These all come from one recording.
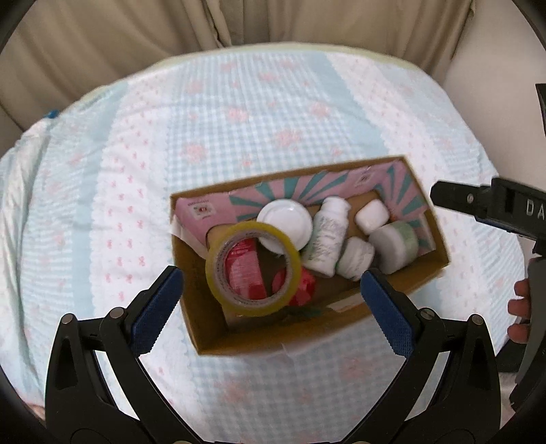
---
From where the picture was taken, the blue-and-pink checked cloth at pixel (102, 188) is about 0.329 metres away.
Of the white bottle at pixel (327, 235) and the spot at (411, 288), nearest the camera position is the spot at (411, 288).
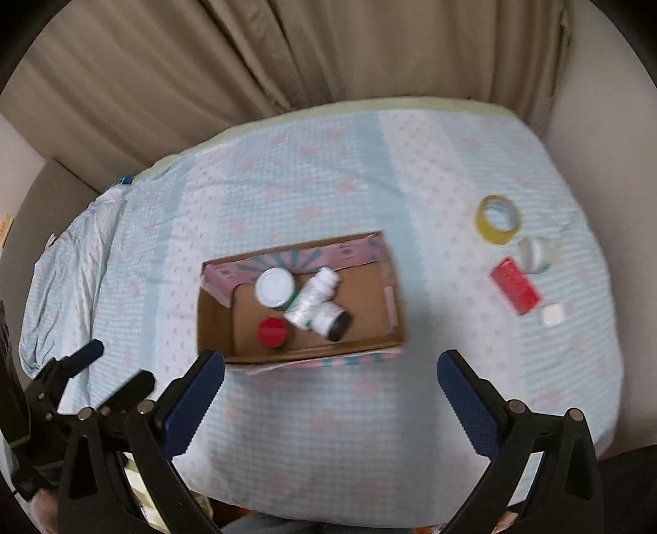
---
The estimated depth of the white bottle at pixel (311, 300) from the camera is 0.405 metres.
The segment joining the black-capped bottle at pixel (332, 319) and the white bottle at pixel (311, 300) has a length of 0.051 metres.
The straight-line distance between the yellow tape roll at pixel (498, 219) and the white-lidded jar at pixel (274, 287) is 0.463 metres.
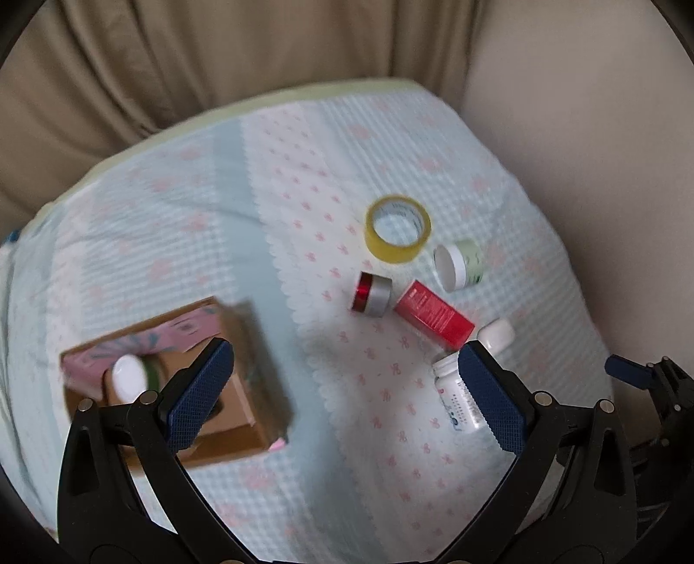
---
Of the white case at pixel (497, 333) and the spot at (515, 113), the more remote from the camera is the spot at (515, 113).
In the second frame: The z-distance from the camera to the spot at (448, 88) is 0.595 metres.
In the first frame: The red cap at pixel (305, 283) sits 0.246 metres from the camera.
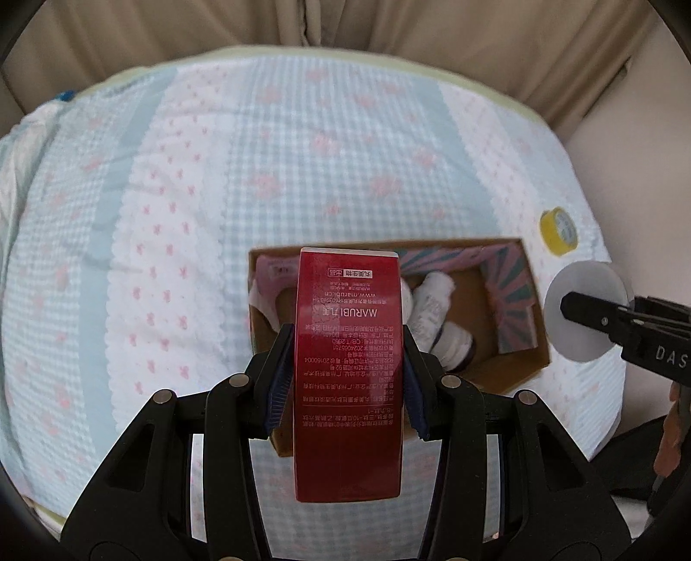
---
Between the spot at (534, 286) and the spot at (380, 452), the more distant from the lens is the spot at (534, 286).
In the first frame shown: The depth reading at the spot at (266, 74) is 0.446 metres.
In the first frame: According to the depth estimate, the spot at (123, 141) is 0.369 metres from the camera.
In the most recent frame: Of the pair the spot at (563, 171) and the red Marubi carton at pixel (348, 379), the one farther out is the spot at (563, 171).
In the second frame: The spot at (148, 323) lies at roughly 0.509 metres from the camera.
